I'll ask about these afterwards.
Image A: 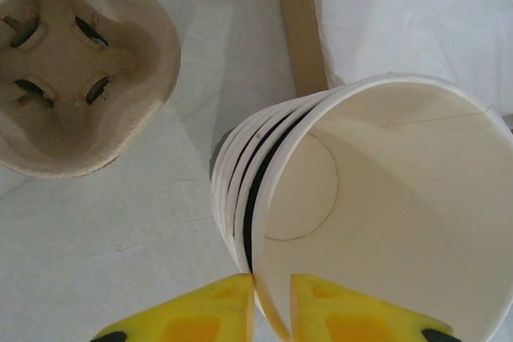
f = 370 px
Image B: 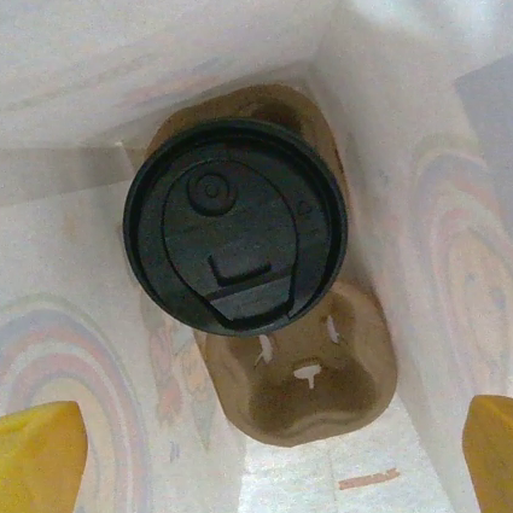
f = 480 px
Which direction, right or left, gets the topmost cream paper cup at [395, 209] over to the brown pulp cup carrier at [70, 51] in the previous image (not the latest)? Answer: left
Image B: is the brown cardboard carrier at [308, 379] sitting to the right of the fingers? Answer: yes
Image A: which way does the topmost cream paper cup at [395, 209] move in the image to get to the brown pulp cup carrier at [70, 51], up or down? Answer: up
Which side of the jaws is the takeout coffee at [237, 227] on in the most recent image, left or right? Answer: left
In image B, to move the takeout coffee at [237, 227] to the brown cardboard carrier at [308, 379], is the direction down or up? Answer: down
